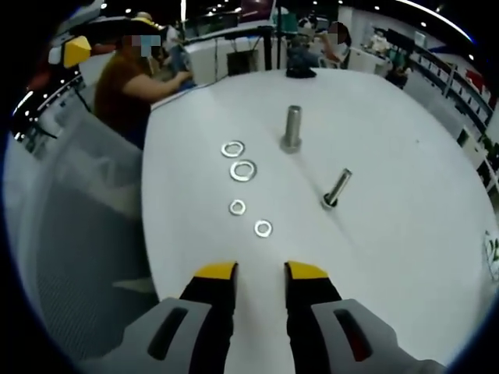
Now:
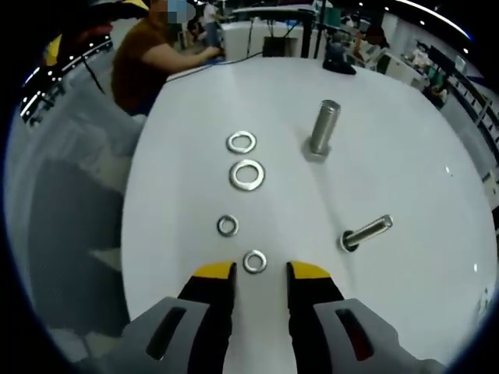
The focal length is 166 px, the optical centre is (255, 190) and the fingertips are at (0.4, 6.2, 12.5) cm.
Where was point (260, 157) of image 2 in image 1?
[250, 157]
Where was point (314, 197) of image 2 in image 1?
[296, 177]
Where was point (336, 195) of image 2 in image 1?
[313, 172]
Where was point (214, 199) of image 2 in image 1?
[221, 193]
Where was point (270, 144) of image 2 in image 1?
[255, 145]
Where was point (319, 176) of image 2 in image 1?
[297, 162]
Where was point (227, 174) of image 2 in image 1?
[227, 173]
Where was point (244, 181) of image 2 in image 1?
[242, 175]
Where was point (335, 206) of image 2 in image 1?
[315, 180]
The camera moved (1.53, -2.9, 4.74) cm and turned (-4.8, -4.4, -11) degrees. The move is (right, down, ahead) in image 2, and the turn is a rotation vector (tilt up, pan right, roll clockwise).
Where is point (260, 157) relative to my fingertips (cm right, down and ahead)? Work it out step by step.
Same point in image 1: (250, 157)
Lens distortion: small
Corrected for the turn = (250, 157) rotated by (4.8, 4.4, 11) degrees = (271, 143)
Shift in y = 143 - 157 = -14 px
Pixels from centre = 143 - 190 = -47 px
Depth = (focal length · move down - pixels from centre · move ahead) / shift = (166 · (-2.9) - (-47) · 4.74) / (-14) = (-481.4 - (-222.78)) / (-14) = -258.62 / (-14) = 18.5 cm
Right of the camera = (x - centre x) · depth / focal length = (260 - 255) · 18.5 / 166 = 0.6 cm
Down from the camera = (y - centre y) · depth / focal length = (157 - 190) · 18.5 / 166 = -3.7 cm
Offset = (right, down, depth) - fingertips = (0.6, -3.7, 18.5) - (0.4, 6.2, 12.5) = (0.2, -9.9, 6.0) cm
Is that point where the fingertips would close? no
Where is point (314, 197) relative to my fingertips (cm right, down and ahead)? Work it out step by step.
Same point in image 1: (296, 177)
Lens distortion: small
Corrected for the turn = (296, 177) rotated by (4.8, 4.4, 11) degrees = (313, 172)
Shift in y = 172 - 197 = -25 px
Pixels from centre = 172 - 190 = -18 px
Depth = (focal length · move down - pixels from centre · move ahead) / shift = (166 · (-2.9) - (-18) · 4.74) / (-25) = (-481.4 - (-85.32)) / (-25) = -396.08 / (-25) = 15.8 cm
Right of the camera ≈ 5.9 cm
Down from the camera ≈ 0.7 cm
Offset = (right, down, depth) - fingertips = (5.9, 0.7, 15.8) - (0.4, 6.2, 12.5) = (5.5, -5.5, 3.3) cm
Is that point where the fingertips would close? no
